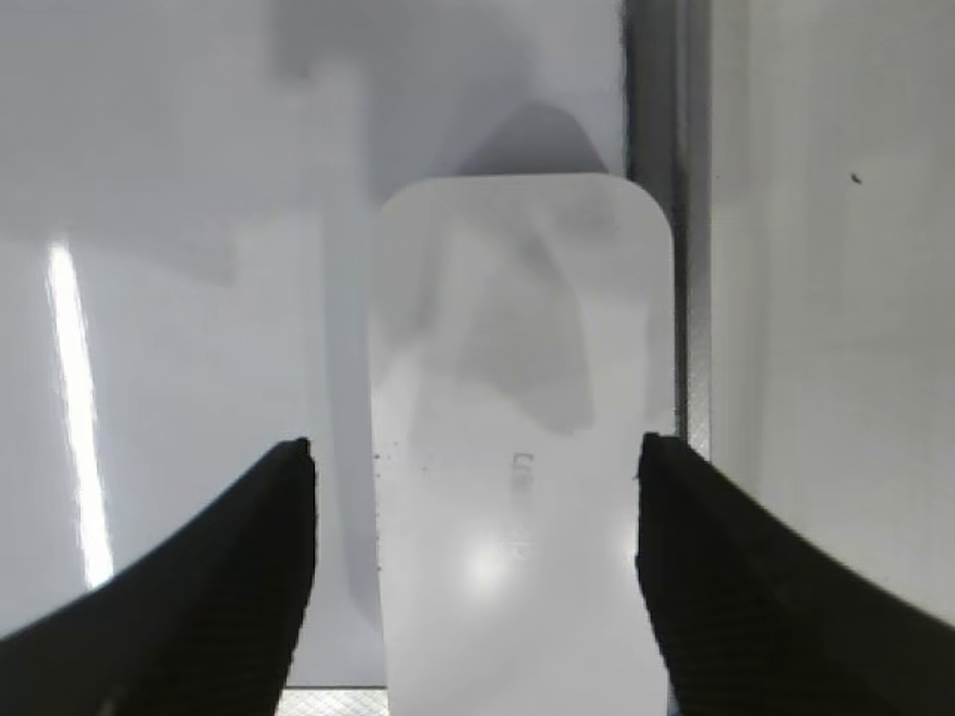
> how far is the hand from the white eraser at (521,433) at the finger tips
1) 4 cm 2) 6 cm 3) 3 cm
3) 3 cm
